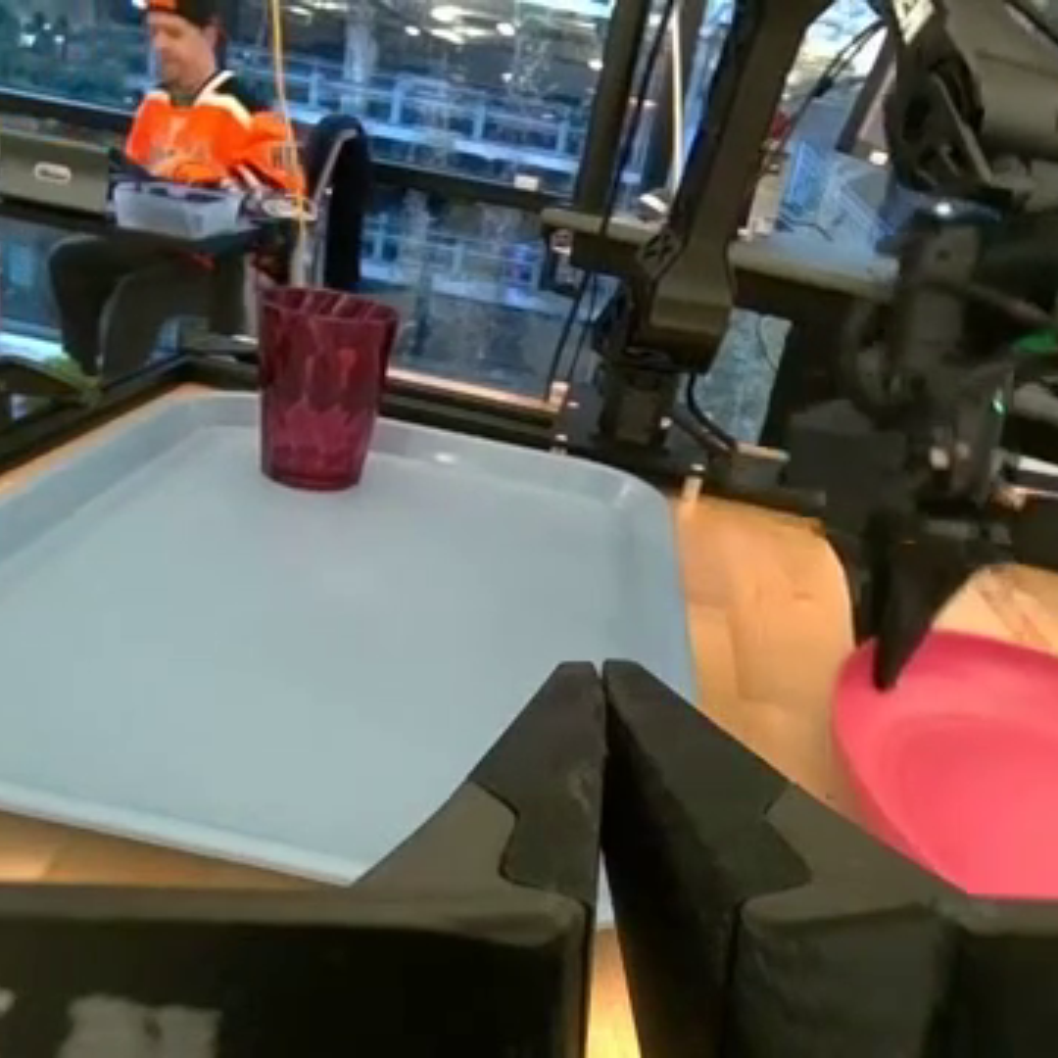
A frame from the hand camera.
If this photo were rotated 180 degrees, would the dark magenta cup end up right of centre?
Yes
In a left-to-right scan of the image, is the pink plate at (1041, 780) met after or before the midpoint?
After
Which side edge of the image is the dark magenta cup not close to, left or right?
Right
